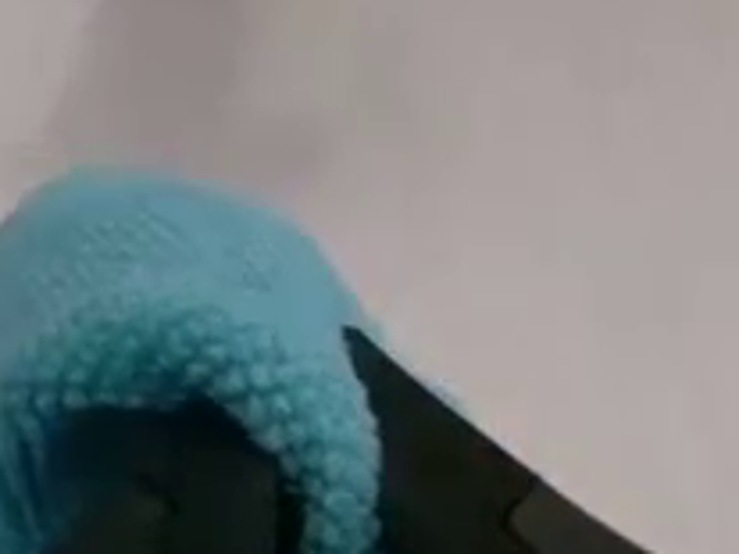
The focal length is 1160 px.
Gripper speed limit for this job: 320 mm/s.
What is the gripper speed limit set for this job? 320 mm/s
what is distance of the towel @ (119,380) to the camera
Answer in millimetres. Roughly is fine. 90
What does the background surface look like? It is a plain, pale greyish surface with a faint shadow.
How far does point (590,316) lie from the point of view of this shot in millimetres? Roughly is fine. 491
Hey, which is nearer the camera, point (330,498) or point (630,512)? point (330,498)
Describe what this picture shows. A blurry close-up shows a light blue, bumpy-textured cloth draped by dark gripper parts, with a pale, plain surface behind.
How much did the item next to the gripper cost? Can't tell from the photo.
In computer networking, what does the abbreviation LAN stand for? Local area network
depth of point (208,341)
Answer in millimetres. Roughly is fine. 89
